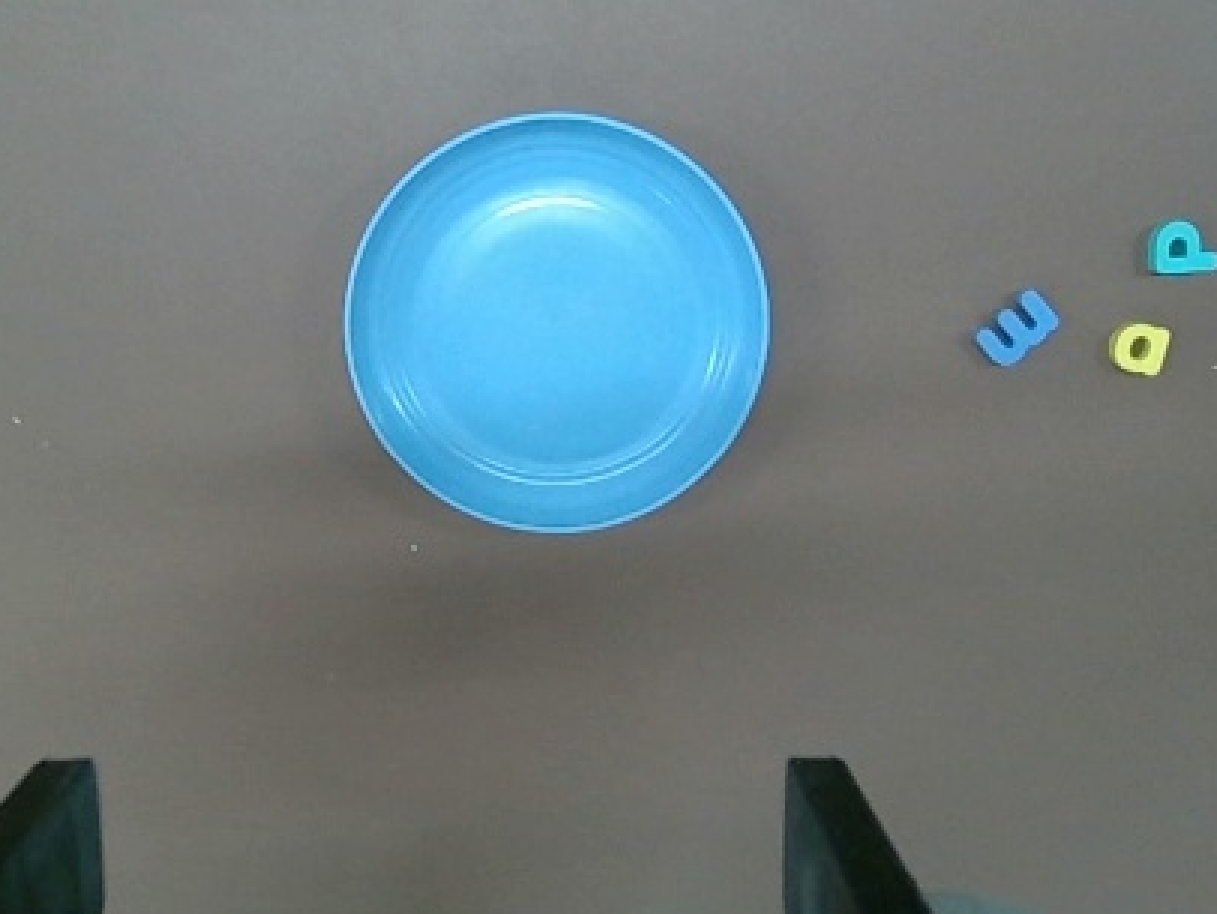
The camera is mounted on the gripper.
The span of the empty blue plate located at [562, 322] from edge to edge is 0.197 meters.
